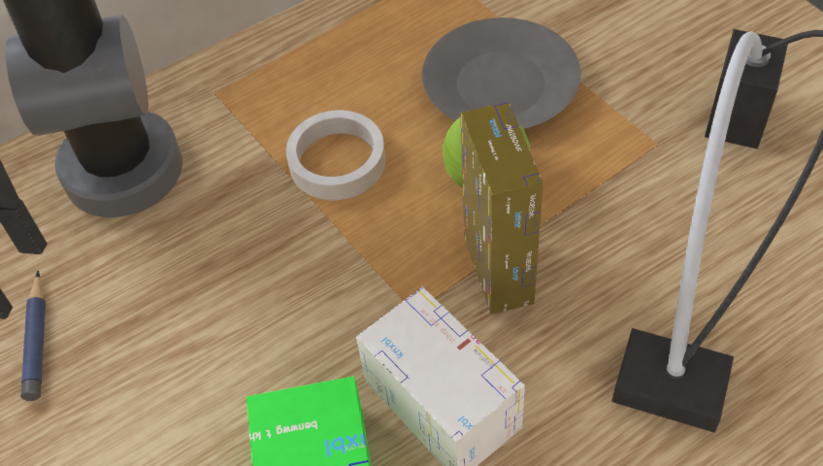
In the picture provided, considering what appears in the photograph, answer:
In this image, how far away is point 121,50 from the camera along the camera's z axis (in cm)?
85.1

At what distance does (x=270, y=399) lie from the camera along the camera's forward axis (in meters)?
0.779

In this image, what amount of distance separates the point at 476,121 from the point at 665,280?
24.4 cm

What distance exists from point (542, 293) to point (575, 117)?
213 mm

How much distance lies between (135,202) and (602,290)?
44.7 cm

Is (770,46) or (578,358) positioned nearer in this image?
(578,358)

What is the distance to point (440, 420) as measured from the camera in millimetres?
739

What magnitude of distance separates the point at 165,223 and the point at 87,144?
0.105 m

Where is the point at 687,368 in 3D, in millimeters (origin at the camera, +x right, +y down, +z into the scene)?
(224, 110, 807)

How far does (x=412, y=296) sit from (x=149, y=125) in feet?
1.172

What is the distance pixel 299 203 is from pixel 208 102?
175mm

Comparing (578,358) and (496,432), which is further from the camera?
(578,358)

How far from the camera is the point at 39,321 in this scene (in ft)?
2.912

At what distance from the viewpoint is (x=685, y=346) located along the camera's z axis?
2.619 feet

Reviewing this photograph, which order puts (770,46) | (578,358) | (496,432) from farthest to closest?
(770,46) → (578,358) → (496,432)

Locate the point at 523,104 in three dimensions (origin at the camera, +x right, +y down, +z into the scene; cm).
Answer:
(11.4, -13.1, 101.6)

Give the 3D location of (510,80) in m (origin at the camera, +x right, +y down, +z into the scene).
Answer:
(0.104, -0.159, 1.037)

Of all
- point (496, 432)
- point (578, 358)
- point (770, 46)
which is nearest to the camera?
point (496, 432)

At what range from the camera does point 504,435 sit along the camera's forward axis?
31.31 inches

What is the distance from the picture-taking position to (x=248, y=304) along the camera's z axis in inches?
35.49

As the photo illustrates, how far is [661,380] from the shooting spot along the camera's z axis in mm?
803

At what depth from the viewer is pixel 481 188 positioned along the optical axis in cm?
77.4
